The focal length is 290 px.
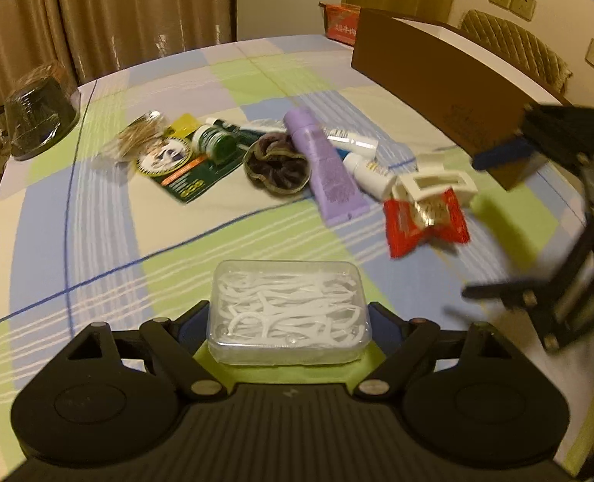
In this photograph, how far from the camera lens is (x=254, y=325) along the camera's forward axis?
0.134m

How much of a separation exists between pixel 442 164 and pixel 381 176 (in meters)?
0.070

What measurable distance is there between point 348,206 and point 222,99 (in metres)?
0.224

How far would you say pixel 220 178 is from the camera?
0.241m

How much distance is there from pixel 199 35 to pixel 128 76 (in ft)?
3.155

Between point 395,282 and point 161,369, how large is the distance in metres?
0.167

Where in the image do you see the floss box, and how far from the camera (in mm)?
[289, 311], 140 mm

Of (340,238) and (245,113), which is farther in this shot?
(245,113)

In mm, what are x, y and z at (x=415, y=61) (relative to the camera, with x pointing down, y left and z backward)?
(-240, -161, -307)

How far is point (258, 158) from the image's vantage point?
22.6 cm

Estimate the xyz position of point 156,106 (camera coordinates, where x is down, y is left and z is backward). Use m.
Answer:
(-0.175, 0.182, -0.311)

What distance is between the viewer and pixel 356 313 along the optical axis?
14.0 centimetres

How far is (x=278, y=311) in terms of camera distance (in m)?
0.140

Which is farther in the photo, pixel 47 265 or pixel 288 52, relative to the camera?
pixel 288 52

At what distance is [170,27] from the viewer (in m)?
0.933

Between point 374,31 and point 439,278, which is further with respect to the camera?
point 374,31

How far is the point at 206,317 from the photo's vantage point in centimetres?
13.1

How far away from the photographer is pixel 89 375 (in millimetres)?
52
